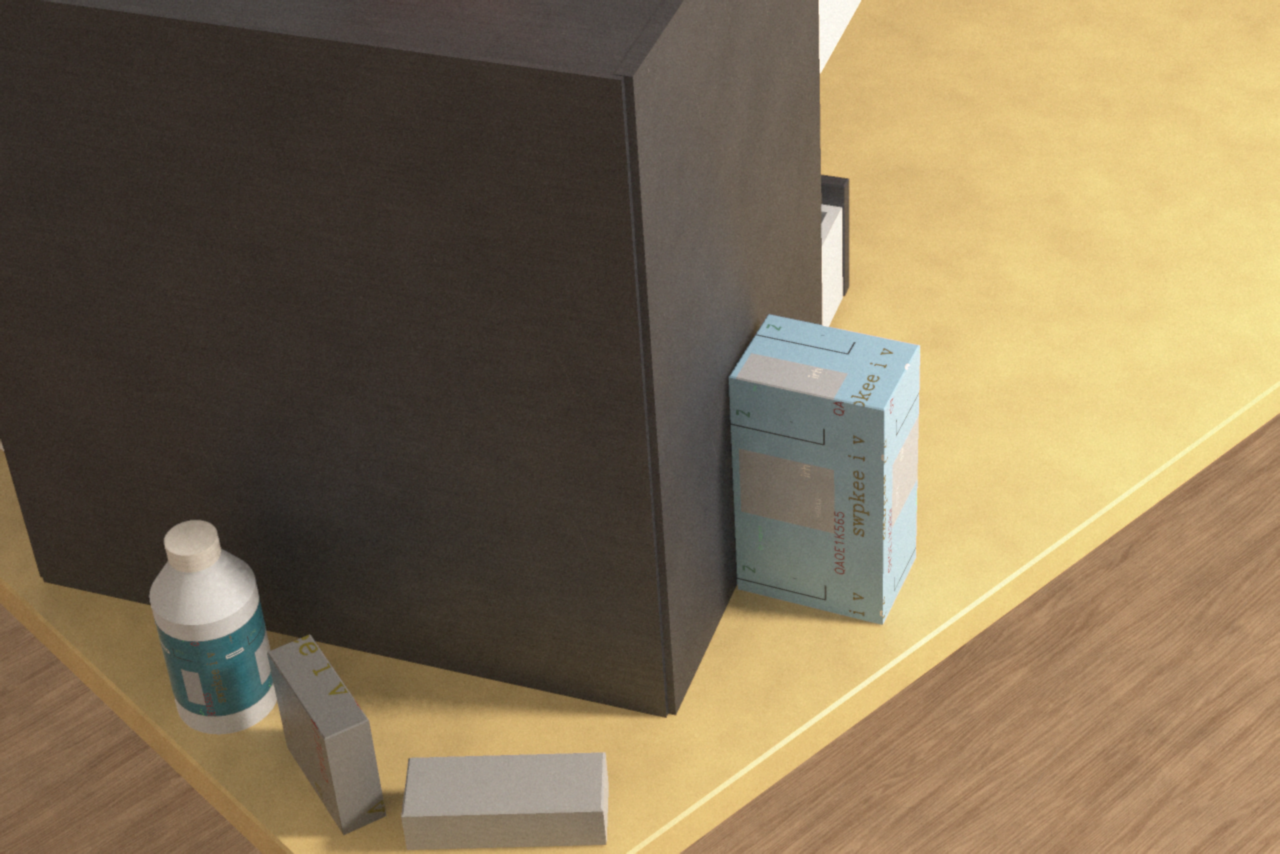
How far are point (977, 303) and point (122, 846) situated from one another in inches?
45.17

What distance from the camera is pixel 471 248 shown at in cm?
125.2

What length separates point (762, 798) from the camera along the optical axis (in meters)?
2.425

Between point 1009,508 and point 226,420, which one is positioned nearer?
point 226,420

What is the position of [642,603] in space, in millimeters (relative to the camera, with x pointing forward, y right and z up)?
(1374, 1, -100)

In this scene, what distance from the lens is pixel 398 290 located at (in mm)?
1288

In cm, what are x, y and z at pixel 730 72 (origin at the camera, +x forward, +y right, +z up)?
(130.7, 4.9, 19.1)

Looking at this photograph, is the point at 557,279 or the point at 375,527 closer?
the point at 557,279

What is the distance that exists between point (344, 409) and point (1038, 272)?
0.607 metres

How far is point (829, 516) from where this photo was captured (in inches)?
56.65

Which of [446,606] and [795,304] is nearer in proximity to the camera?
[446,606]

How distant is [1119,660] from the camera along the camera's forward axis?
254.6cm

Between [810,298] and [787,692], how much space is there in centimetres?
27.3

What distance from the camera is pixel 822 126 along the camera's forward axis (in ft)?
6.290

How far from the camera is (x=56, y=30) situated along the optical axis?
4.122 feet

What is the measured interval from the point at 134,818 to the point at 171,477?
1096mm

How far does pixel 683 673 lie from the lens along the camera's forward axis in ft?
4.685
